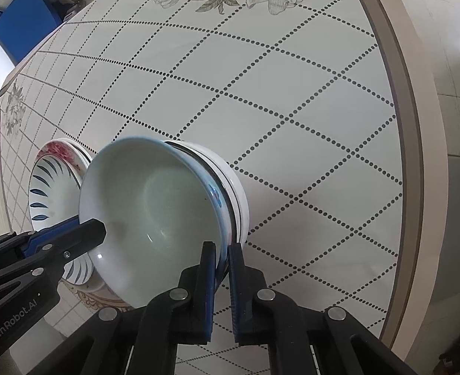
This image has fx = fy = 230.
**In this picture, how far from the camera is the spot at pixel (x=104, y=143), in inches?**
I'd estimate 9.5 in.

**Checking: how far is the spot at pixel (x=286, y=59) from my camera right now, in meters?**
I'd say 0.172 m.

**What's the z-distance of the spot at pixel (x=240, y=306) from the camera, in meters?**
Approximately 0.073 m.

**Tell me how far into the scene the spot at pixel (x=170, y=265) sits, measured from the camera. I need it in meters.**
It's roughly 0.164 m from the lens.

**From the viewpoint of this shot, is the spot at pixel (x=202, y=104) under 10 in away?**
Yes

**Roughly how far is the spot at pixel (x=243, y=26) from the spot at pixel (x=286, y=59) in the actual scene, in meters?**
Estimated: 0.054 m.

